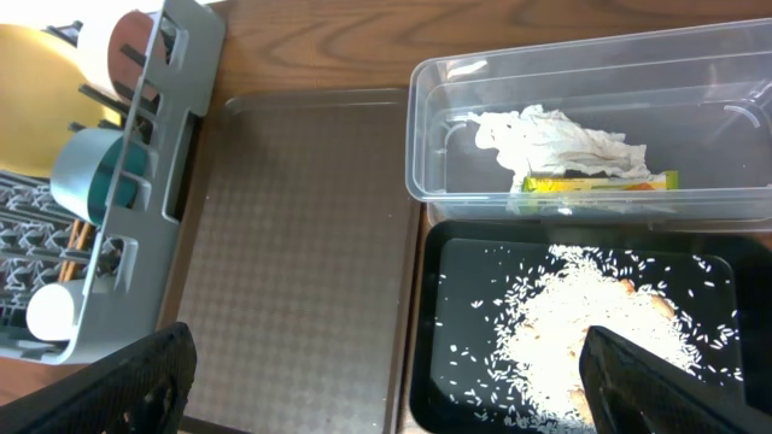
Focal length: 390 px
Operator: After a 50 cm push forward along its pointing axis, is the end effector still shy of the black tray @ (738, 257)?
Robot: nope
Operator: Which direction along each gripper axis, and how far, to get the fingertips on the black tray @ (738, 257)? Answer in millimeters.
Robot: right by 297, down by 96, forward by 212
